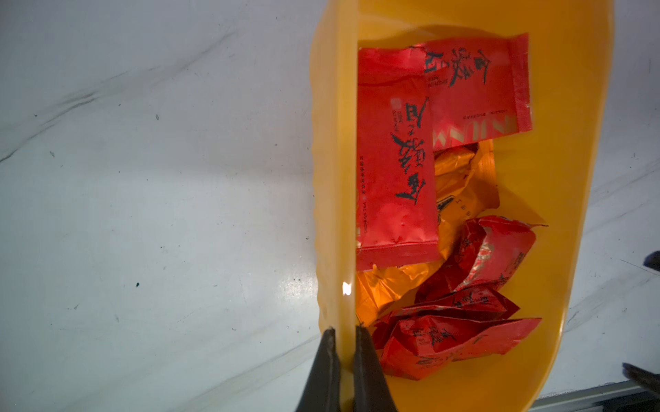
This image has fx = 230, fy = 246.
<question>What's nearer the camera in this picture, the spot at column 551, row 361 or the spot at column 139, row 367?</question>
<answer>spot at column 551, row 361</answer>
<question>Estimate the distance from the camera to the spot at column 534, row 150. Give it in m. Number only.</question>
<answer>0.168</answer>
<question>How far does the spot at column 581, row 121 lie from the point of view of this shot in m? Number only.</question>
<answer>0.147</answer>
